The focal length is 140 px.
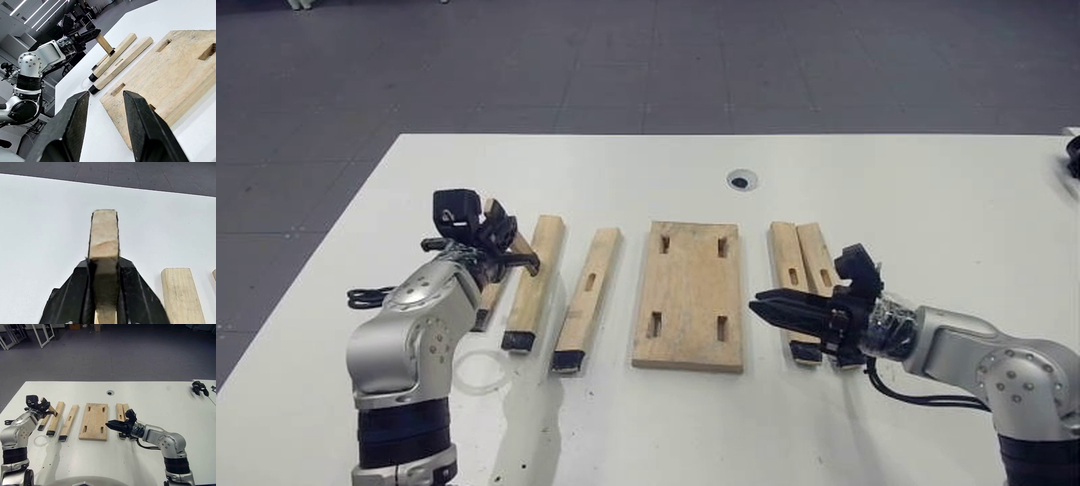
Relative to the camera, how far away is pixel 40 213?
27.2 centimetres

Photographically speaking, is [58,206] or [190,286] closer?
[190,286]

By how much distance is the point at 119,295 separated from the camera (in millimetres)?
66

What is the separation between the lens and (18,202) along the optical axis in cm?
29.0

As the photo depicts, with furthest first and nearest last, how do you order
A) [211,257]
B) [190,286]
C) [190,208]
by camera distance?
[190,208]
[211,257]
[190,286]

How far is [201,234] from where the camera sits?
0.870ft

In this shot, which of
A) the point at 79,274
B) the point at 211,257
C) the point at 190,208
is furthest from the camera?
the point at 190,208

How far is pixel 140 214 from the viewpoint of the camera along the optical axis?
292 millimetres

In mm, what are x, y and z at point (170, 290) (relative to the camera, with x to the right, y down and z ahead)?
(75, 57, 165)

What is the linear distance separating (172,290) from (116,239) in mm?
137

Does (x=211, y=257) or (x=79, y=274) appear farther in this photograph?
(x=211, y=257)

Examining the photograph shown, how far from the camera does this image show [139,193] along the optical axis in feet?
1.139

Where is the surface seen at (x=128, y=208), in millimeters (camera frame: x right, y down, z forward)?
(43, -73, 304)

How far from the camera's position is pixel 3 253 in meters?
0.206

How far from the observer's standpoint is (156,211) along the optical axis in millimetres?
303

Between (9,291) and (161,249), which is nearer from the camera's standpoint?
(9,291)

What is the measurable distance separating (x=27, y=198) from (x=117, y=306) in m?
0.311

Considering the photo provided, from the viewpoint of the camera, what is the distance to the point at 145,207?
0.310m

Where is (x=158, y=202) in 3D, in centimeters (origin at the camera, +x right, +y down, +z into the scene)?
(11.3, -9.1, 32.7)

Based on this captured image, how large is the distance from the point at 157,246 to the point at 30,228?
214 mm

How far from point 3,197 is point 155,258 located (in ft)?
1.037

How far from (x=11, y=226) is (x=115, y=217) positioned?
236 millimetres

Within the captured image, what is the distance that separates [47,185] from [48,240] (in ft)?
0.572
